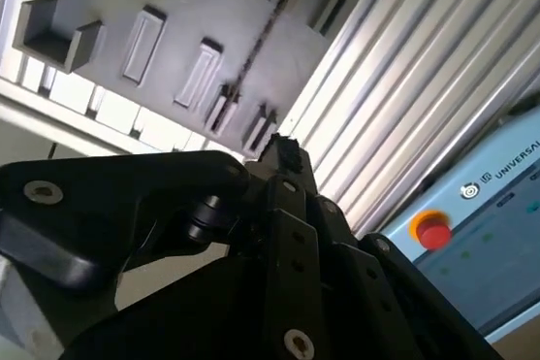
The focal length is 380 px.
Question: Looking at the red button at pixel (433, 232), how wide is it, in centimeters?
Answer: roughly 2.8 cm

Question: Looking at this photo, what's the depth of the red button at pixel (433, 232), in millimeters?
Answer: roughly 343 mm

